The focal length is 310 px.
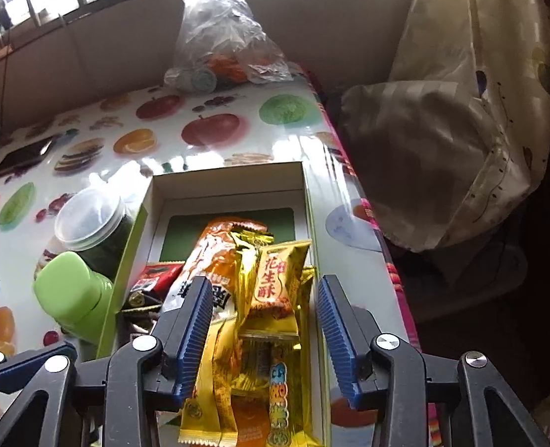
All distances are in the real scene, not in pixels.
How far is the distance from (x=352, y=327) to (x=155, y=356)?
0.058m

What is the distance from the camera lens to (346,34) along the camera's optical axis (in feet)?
1.775

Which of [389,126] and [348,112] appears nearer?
[389,126]

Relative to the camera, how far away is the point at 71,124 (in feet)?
1.633

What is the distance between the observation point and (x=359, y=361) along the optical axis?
0.074 m

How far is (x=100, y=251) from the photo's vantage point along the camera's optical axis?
221mm

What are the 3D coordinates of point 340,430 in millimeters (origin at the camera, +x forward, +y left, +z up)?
(156, -42, -129)

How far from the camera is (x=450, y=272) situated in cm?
52.8

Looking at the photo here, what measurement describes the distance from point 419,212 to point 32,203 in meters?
0.640

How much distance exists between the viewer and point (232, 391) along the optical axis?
15.9 centimetres

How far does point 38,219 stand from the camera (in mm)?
317

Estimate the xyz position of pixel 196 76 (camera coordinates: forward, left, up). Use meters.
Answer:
(0.470, 0.134, 0.252)

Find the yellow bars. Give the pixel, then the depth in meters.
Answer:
[276, 284], 0.184 meters

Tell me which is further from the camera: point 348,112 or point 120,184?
point 348,112

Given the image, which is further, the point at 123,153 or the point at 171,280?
the point at 123,153

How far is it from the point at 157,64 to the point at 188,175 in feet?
1.399

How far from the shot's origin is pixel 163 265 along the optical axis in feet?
0.813

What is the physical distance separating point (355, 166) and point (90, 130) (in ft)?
1.700
